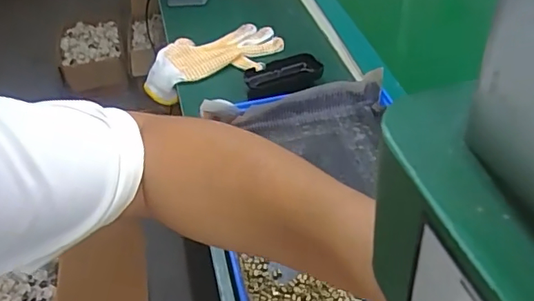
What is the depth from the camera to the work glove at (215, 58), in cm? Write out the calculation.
Opposite edges: (145, 91), (282, 38)
Physical size across the line of sight ≈ 22.9 cm
Apparent size = sqrt((282 - 145)^2 + (91 - 38)^2) = 147 px
Focal length ≈ 510 px
Depth = focal length * physical size / apparent size = 510 * 22.9 / 147 = 79.4 cm
